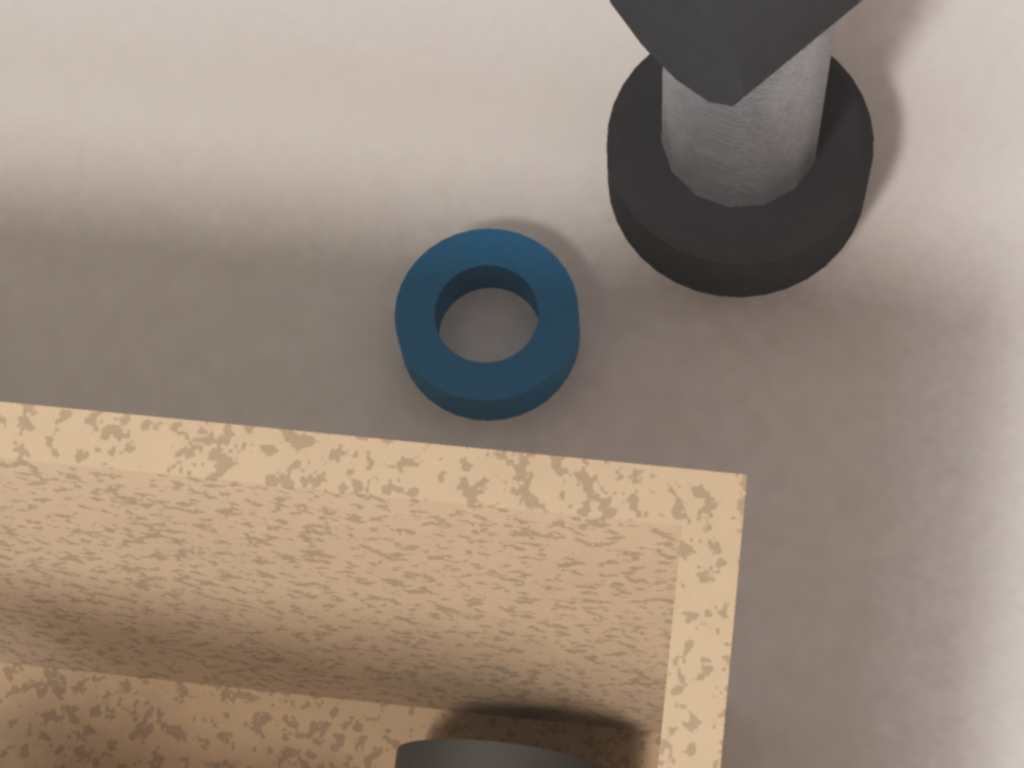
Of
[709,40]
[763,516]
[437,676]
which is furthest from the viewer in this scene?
[763,516]

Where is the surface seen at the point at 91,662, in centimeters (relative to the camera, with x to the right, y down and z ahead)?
(-12.4, 8.2, 74.6)

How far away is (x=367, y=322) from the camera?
0.80m

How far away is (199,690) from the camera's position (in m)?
0.76

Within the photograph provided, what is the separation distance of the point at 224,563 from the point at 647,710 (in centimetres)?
15.6

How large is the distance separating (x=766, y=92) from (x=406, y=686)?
0.20m

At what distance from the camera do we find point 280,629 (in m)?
0.68

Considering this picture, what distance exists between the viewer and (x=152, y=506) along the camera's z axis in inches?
22.66

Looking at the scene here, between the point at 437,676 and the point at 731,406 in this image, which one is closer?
the point at 437,676

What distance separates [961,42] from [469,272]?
0.589 feet

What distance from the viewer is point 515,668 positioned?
68.7 cm

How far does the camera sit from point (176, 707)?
0.75 meters

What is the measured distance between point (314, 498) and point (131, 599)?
0.13 metres

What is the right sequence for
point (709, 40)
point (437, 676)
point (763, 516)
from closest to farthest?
point (709, 40)
point (437, 676)
point (763, 516)

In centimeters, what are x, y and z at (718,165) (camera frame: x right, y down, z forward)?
(6.0, -6.4, 74.1)

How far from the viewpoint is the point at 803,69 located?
68.8 cm

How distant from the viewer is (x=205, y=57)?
830 millimetres

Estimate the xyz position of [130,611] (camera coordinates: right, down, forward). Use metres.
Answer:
(-0.102, 0.061, 0.677)

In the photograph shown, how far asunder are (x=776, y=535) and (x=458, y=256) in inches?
5.11

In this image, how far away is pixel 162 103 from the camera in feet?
2.71

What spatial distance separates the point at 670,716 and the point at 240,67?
36.8 cm

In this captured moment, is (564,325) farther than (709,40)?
Yes
